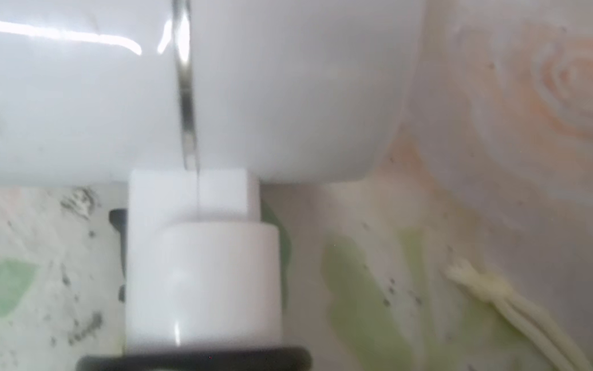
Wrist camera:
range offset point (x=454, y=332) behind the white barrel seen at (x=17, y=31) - 2.7 in
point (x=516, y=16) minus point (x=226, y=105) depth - 3.3 in
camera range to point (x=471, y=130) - 5.6 in
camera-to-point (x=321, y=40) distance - 2.7 in
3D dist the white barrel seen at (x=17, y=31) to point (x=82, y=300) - 2.9 in
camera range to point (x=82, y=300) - 4.0 in
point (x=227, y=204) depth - 3.0 in
